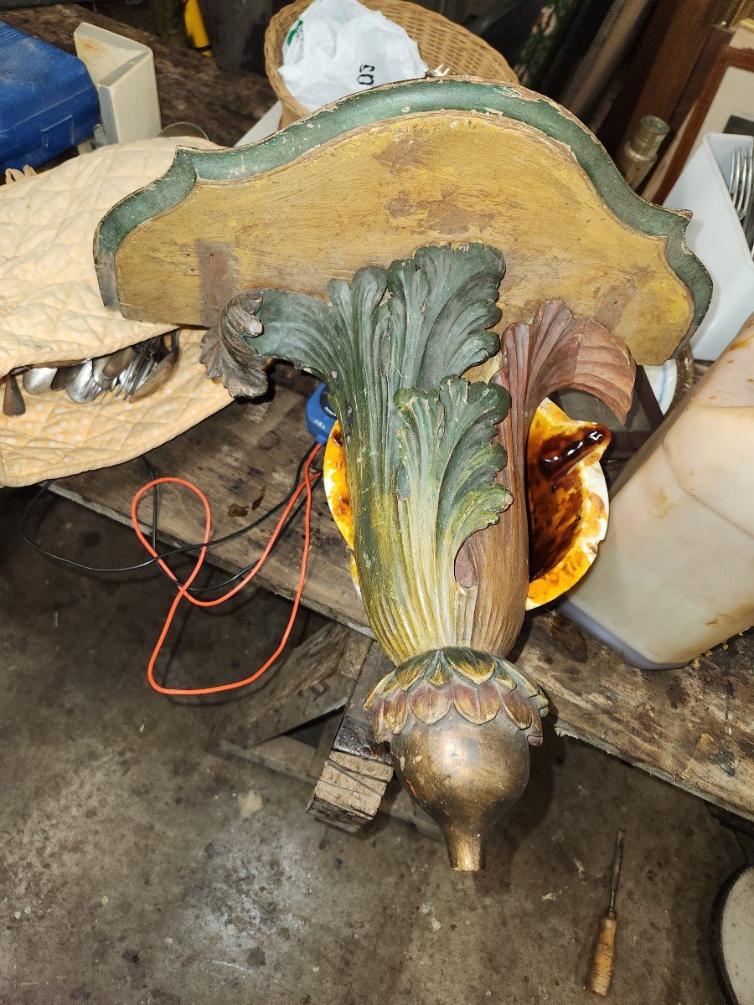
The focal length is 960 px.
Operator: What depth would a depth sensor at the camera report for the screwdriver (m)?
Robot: About 1.35 meters from the camera.
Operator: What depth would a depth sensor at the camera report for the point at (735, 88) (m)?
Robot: About 1.39 meters from the camera.
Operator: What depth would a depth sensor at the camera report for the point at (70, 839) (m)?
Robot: About 1.33 meters from the camera.
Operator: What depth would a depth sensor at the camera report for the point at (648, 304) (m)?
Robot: About 0.90 meters from the camera.
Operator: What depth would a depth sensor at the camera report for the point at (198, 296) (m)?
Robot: About 0.92 meters from the camera.
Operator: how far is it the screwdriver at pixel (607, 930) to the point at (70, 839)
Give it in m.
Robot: About 0.76 meters.
